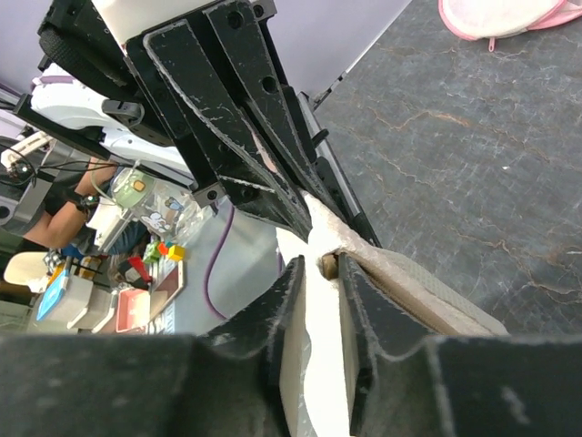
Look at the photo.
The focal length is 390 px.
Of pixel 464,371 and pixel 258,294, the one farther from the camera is pixel 258,294.
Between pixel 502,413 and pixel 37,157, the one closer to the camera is pixel 502,413.
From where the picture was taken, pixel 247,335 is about 0.077 metres away.
